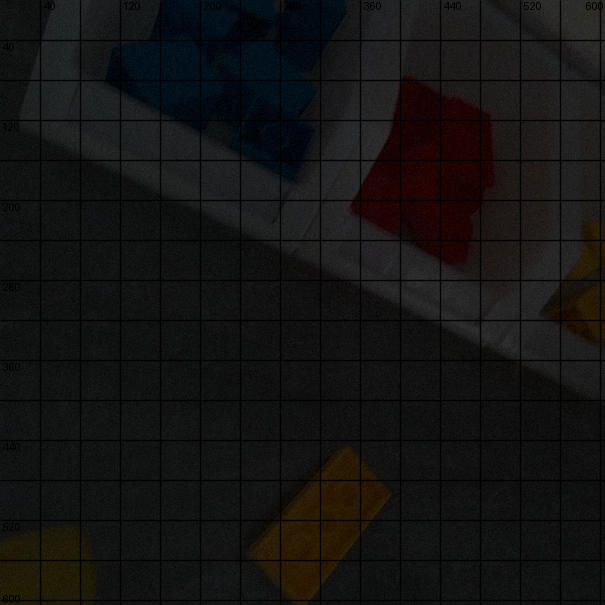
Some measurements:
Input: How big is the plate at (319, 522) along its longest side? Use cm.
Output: 6.6 centimetres.
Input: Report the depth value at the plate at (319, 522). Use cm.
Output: 25.0 centimetres.
